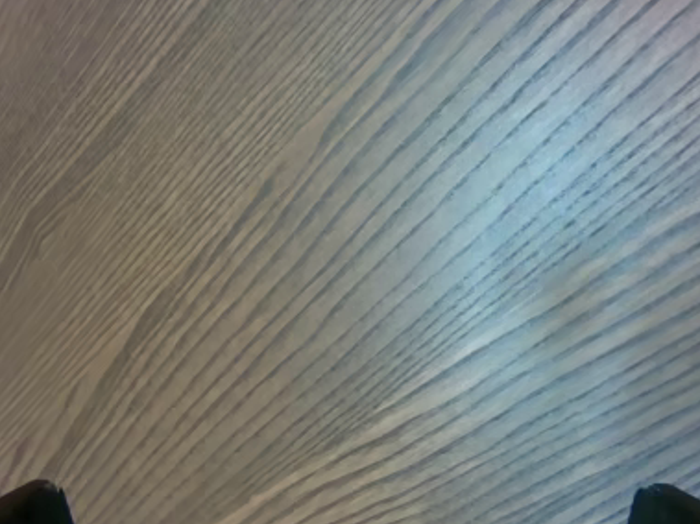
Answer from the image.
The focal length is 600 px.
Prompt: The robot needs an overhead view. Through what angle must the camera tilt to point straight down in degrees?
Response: Roughly 26 deg.

